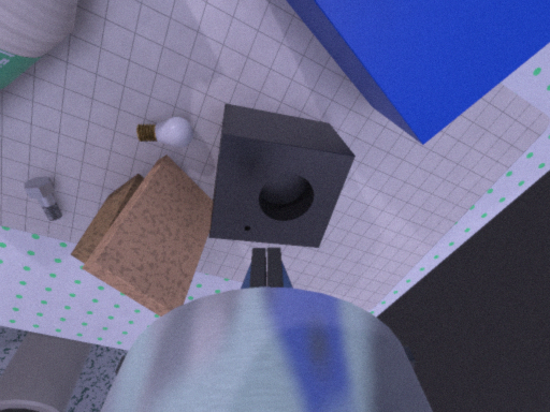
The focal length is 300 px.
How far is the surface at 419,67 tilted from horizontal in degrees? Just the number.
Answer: 0
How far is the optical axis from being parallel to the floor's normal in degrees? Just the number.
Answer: 35
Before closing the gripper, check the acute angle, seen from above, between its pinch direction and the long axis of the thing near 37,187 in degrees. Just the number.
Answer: 89
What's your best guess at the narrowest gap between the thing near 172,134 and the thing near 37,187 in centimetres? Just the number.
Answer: 7.7
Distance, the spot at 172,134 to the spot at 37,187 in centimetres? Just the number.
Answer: 10.6
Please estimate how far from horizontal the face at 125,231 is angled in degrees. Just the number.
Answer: 75
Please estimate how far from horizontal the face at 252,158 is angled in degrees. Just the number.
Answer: 0
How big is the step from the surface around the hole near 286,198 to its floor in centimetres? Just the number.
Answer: 2.0
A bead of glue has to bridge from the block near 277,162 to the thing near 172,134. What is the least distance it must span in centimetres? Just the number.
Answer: 1.8
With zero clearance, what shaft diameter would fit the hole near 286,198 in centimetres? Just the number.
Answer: 3.5
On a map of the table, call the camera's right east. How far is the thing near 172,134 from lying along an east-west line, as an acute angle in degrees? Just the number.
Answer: 2
